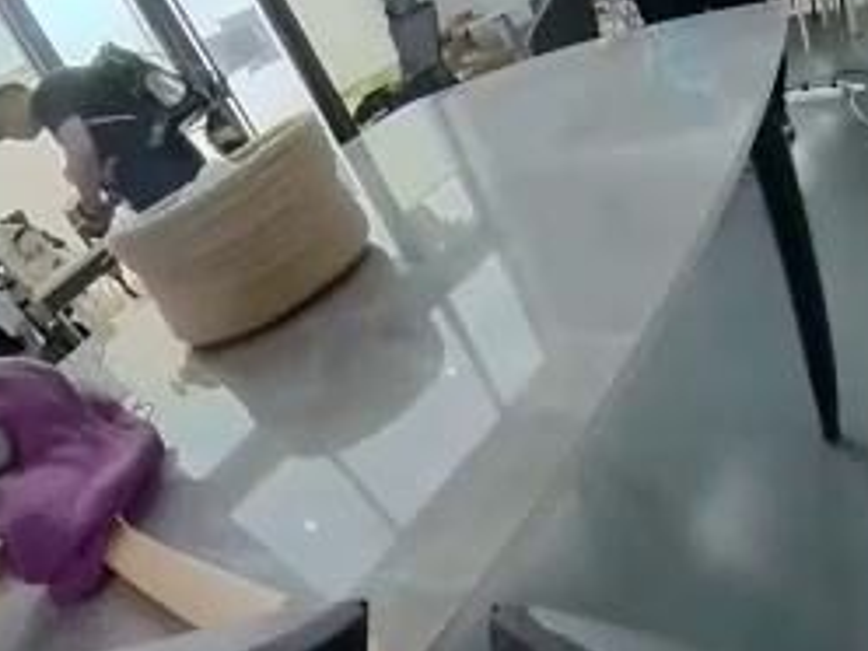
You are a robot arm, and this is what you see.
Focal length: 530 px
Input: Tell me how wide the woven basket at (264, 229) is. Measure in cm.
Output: Just about 8.7 centimeters.
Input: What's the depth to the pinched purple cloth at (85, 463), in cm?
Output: 21.4 centimeters, roughly.
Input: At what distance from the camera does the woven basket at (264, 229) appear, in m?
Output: That's 0.274 meters.
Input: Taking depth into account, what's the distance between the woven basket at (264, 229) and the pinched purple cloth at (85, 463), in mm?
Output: Around 148 millimeters, point to point.
